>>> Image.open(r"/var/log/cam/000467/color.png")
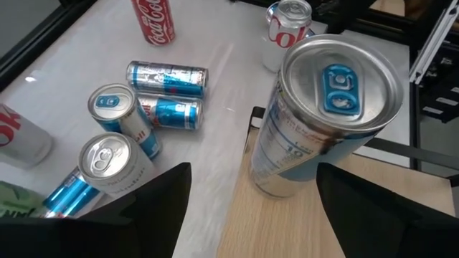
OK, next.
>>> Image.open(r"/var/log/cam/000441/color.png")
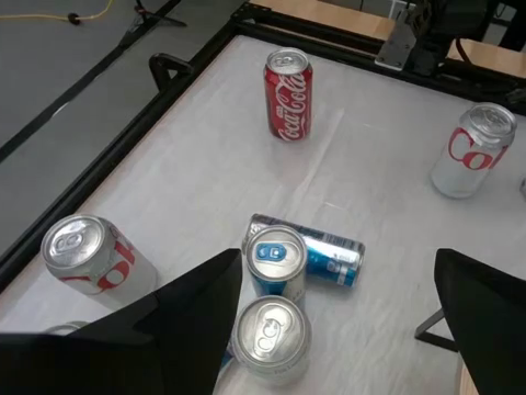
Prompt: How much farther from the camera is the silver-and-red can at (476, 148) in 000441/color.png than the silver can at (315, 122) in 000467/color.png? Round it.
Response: 31 centimetres.

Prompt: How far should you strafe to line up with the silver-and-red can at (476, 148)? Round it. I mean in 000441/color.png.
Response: 19 centimetres to the right.

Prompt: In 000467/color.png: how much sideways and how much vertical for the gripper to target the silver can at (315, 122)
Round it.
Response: 2 centimetres to the right, 3 centimetres up.

